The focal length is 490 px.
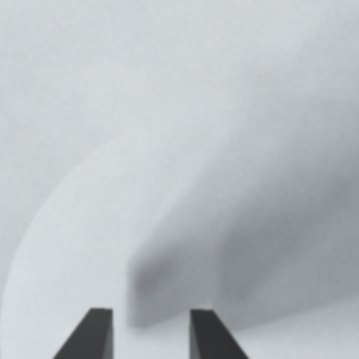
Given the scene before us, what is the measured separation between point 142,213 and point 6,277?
0.035 metres

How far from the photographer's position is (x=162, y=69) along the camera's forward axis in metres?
0.098

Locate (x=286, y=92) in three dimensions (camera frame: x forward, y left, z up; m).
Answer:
(0.103, -0.022, 0.018)

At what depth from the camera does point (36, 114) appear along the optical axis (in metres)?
0.098

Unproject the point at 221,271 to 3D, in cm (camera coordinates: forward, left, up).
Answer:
(11.3, -0.9, -2.0)

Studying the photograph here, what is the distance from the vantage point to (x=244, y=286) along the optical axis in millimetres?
114

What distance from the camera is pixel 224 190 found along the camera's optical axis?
4.26 inches

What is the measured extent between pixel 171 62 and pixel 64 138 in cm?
2.8

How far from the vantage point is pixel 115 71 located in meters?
0.097

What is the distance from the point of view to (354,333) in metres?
0.117

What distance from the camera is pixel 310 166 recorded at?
107mm

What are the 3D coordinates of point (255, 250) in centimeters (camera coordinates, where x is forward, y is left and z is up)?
(11.2, -1.6, -1.5)

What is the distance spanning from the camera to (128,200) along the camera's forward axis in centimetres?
10.8

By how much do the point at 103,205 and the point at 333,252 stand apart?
5.1cm

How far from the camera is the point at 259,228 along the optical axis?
0.110m
